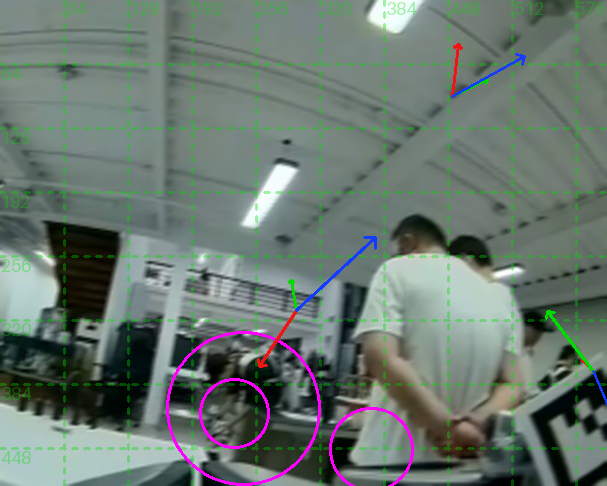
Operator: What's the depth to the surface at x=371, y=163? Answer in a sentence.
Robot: Its depth is about 293 centimeters.
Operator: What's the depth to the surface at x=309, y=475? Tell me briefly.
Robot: Maybe 189 centimeters.
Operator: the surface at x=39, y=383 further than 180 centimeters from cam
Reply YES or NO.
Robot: YES.
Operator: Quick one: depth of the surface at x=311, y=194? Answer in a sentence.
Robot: It's about 351 centimeters away.
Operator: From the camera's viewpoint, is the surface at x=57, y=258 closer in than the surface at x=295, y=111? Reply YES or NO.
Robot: NO.
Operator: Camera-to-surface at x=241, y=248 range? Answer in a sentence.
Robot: The depth is 458 centimeters.
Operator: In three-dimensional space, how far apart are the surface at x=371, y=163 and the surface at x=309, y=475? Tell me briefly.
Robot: Roughly 273 centimeters in a straight line.
